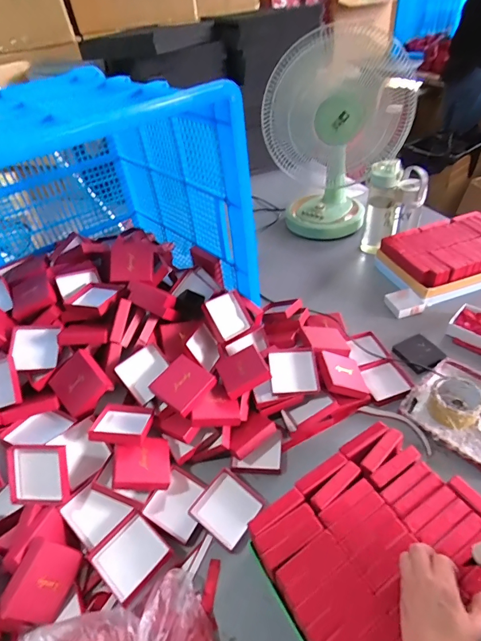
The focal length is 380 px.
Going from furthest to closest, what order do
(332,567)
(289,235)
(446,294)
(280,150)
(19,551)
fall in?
1. (289,235)
2. (280,150)
3. (446,294)
4. (19,551)
5. (332,567)

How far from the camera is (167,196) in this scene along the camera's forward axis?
0.941 metres

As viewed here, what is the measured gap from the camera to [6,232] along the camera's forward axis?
944mm

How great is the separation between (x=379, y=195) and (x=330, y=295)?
0.346 metres

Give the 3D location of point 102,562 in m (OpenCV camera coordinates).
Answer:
(-0.212, 0.372, 0.596)

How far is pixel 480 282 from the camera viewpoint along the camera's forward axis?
1.008 meters

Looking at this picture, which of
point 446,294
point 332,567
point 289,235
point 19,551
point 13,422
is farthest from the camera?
point 289,235

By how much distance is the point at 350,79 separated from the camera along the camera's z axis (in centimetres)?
124.4

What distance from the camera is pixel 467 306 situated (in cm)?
93.0

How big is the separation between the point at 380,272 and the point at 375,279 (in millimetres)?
23

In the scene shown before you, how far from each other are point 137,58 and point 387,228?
1122mm

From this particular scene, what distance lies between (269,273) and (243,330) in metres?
0.351

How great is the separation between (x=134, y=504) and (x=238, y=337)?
370mm

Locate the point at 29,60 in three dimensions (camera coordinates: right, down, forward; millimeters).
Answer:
(-1107, -1367, 2002)

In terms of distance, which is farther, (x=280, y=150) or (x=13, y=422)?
(x=280, y=150)

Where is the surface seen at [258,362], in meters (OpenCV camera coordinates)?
(0.037, 0.084, 0.768)

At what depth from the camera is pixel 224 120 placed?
2.035ft

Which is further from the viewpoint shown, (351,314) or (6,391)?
(351,314)

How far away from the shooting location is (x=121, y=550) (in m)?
0.609

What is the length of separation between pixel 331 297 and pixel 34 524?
87.1 cm

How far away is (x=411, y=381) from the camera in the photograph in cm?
80.7

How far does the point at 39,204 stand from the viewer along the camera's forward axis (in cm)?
96.4
